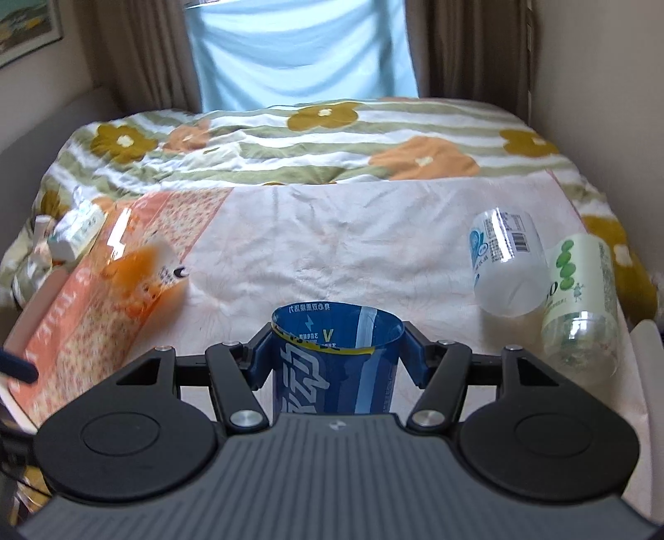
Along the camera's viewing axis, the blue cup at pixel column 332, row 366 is 10.3 centimetres out.
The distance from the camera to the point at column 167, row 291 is 28.6 centimetres.
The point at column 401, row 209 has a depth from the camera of 33.5 centimetres.
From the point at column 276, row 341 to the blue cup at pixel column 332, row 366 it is 2.5 centimetres.
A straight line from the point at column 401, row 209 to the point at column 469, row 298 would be 13.5 centimetres long.
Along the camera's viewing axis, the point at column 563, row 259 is 19.0 centimetres out.
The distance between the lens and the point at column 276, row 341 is 11.4 centimetres.
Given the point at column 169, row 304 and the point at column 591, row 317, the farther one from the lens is the point at column 169, row 304.
